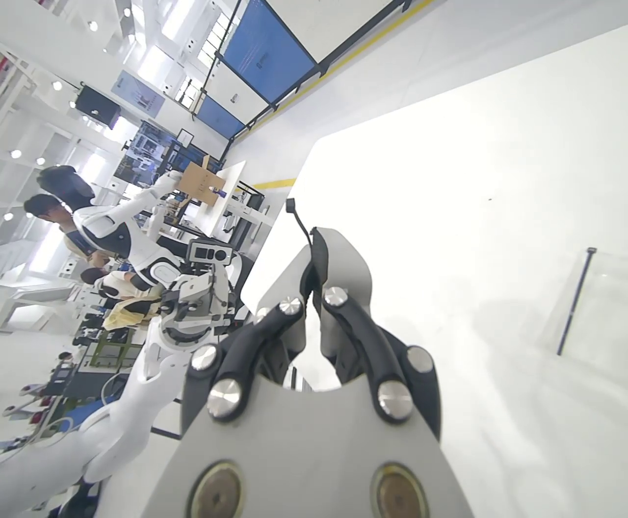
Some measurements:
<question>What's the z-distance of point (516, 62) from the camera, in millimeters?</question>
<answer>~1029 mm</answer>
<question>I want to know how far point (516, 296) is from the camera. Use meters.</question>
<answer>~0.237 m</answer>
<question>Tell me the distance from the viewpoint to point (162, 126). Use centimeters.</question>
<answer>~402.7 cm</answer>
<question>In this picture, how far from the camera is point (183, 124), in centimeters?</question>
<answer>~420.7 cm</answer>
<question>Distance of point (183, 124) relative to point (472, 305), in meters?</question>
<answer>~5.409 m</answer>
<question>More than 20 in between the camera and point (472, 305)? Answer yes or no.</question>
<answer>no</answer>
